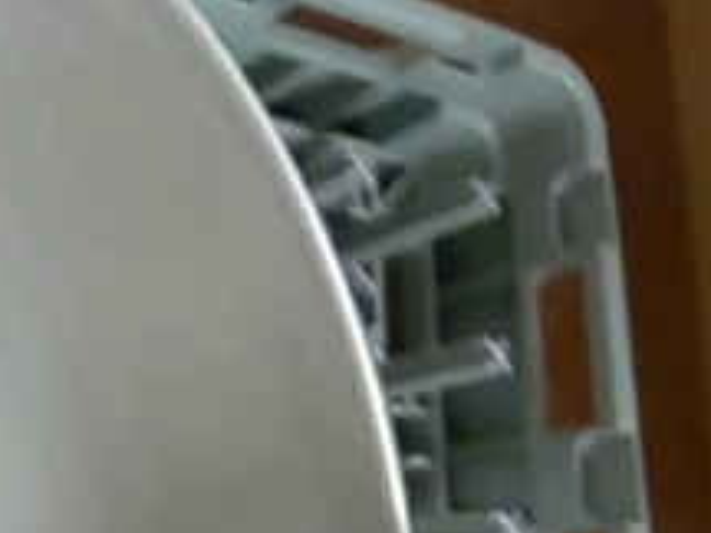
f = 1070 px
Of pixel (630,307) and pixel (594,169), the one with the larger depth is pixel (630,307).
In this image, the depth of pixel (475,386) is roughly 16.2 inches.
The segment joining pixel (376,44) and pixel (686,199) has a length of 10.8 inches.
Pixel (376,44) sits 16.0 inches from the camera.
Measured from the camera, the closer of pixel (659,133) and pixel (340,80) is pixel (340,80).
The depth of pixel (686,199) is 23.9 inches.
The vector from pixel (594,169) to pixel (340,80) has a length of 3.9 inches.
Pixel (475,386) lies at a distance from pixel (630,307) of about 6.7 inches.
